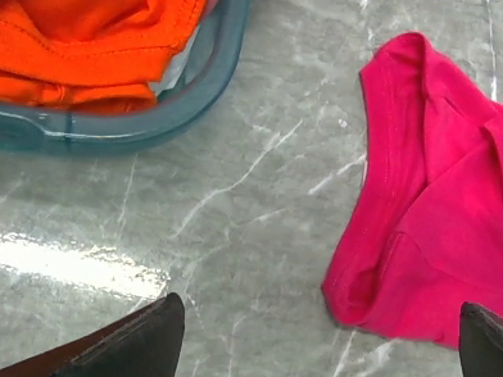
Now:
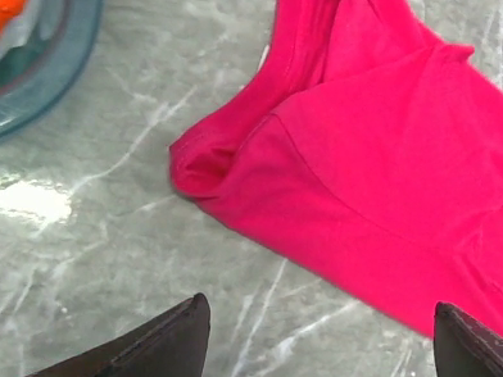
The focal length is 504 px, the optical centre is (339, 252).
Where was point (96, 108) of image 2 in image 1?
[224, 136]
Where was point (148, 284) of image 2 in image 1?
[261, 284]
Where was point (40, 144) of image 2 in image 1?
[180, 164]
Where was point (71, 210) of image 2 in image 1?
[201, 218]
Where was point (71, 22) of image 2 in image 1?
[219, 53]
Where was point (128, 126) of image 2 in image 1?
[248, 151]
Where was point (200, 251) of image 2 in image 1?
[306, 258]
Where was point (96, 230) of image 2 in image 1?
[221, 235]
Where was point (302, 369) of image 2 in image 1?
[398, 375]
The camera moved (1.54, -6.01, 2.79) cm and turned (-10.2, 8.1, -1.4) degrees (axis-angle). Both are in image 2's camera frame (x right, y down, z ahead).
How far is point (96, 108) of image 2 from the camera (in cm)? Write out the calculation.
Match in image 1: (224, 136)
Lens distortion: small
Without the rotation = (224, 136) rotated by (10.2, -8.1, 1.4) degrees = (140, 24)
Shift in y = 24 - 108 = -84 px
Pixels from centre = 24 - 252 = -228 px
Depth = (focal length * move down - pixels from centre * move ahead) / shift = (504 * (-6.01) - (-228) * 2.79) / (-84) = (-3029.04 - (-636.12)) / (-84) = -2392.92 / (-84) = 28.5 cm
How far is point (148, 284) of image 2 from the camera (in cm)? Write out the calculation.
Match in image 1: (261, 284)
Lens distortion: small
Without the rotation = (261, 284) rotated by (10.2, -8.1, 1.4) degrees = (185, 191)
Shift in y = 191 - 284 = -93 px
Pixels from centre = 191 - 252 = -61 px
Depth = (focal length * move down - pixels from centre * move ahead) / shift = (504 * (-6.01) - (-61) * 2.79) / (-93) = (-3029.04 - (-170.19)) / (-93) = -2858.85 / (-93) = 30.7 cm
